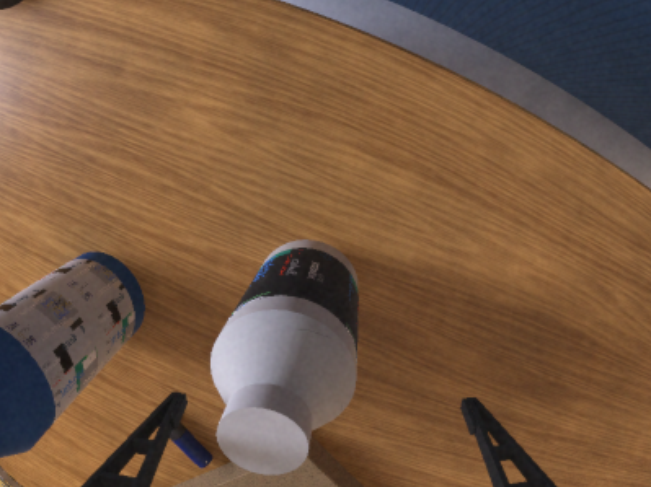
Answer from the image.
(1) The battery at pixel (191, 447) is less than 40 cm from camera, true?
Solution: yes
(2) Depth of the bottle at pixel (287, 357) from the viewer?
Solution: approx. 14.6 cm
(3) Report the depth value at the point at (390, 31).
Solution: approx. 87.7 cm
(4) Is it more than 30 cm from the camera to the point at (379, 83)?
Solution: no
(5) How far away from the viewer does the point at (573, 176) sit?
Solution: approx. 21.9 cm
(6) what is distance of the point at (113, 92) to the camera
Solution: approx. 22.6 cm
(7) What distance separates the point at (477, 225) from the camera?
Solution: approx. 23.2 cm
